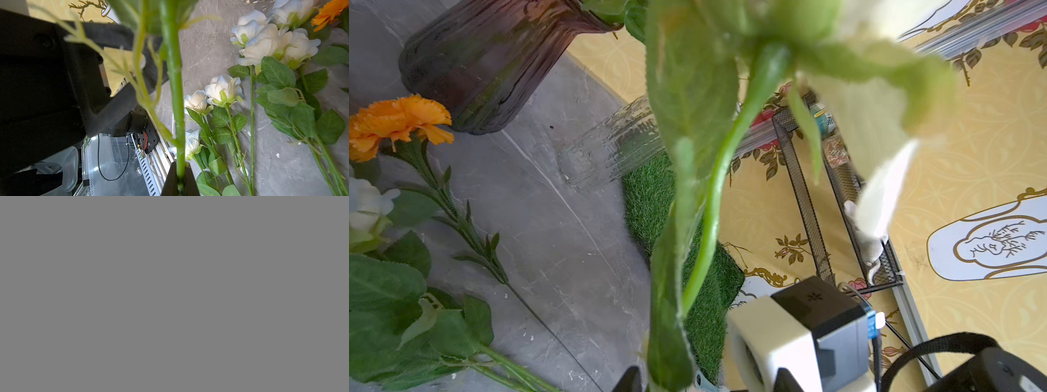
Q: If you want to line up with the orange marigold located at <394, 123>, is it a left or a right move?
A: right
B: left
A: B
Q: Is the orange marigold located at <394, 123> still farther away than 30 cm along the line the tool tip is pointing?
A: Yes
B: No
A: B
